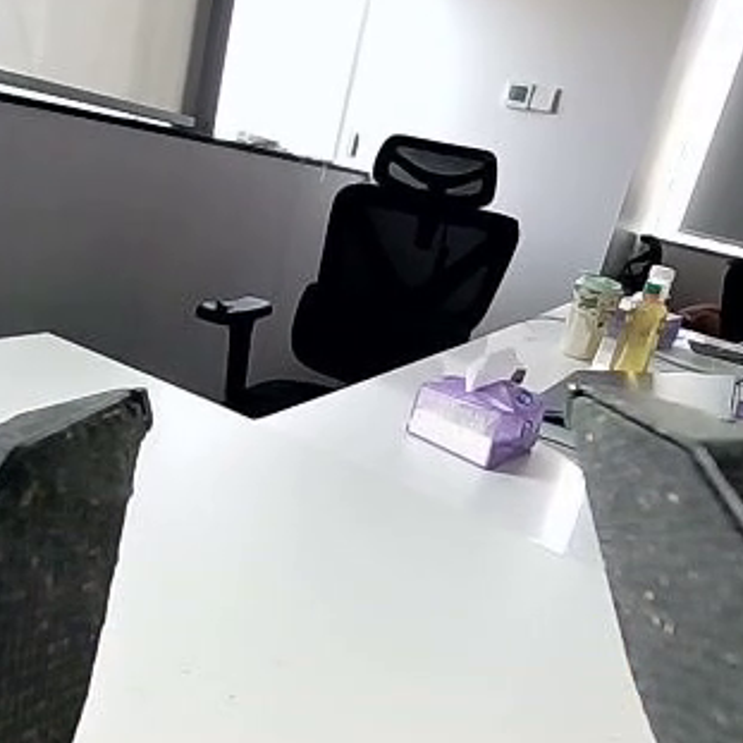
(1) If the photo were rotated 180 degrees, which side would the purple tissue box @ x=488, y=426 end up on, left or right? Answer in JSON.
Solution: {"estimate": "left"}
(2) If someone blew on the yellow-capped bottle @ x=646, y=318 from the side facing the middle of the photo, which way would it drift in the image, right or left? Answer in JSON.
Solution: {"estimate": "right"}
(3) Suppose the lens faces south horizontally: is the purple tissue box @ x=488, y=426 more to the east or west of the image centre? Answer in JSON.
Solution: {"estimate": "west"}
